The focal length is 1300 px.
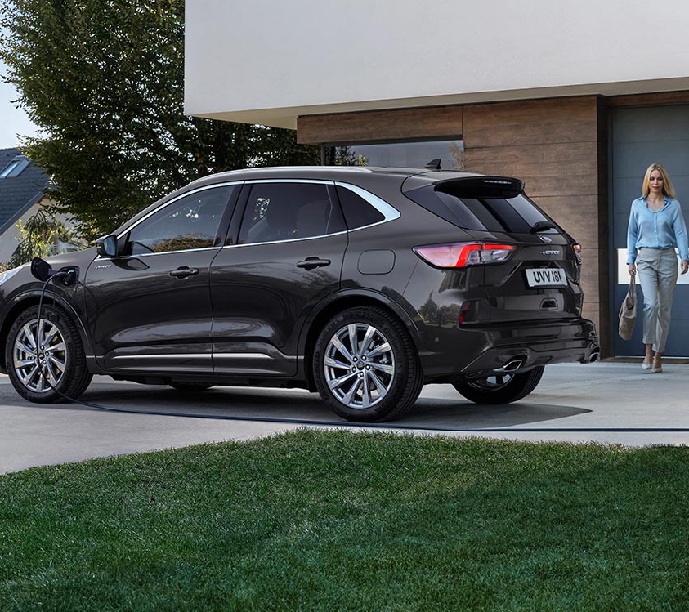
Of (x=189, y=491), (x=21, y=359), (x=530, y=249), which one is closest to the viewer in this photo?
(x=189, y=491)

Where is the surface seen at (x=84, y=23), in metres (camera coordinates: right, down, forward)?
(-5.04, -5.48, 24.93)

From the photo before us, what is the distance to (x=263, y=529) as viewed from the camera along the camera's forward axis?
5.21 metres

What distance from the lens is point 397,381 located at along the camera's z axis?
887 cm

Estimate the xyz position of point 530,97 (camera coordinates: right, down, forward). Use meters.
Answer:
(2.25, -2.53, 15.70)

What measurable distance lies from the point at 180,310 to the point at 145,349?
18.0 inches

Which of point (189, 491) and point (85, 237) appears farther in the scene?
point (85, 237)

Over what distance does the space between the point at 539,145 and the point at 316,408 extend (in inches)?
269

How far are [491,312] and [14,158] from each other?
47.9 m

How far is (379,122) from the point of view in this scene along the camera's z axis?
55.8ft

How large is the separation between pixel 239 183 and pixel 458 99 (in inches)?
256

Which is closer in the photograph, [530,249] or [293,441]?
[293,441]

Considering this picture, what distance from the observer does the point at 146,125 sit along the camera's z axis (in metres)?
25.5

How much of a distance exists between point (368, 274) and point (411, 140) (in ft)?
27.4

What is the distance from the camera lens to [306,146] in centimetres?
2541

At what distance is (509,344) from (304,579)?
15.4 ft

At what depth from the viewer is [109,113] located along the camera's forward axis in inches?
999

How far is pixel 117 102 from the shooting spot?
25.2m

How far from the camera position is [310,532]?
5.15m

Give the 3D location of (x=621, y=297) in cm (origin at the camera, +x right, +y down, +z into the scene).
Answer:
(336, -11, 1578)

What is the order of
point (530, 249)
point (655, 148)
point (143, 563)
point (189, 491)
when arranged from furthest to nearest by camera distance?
point (655, 148) > point (530, 249) > point (189, 491) > point (143, 563)

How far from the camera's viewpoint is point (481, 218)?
29.8ft

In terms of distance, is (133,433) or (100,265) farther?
(100,265)
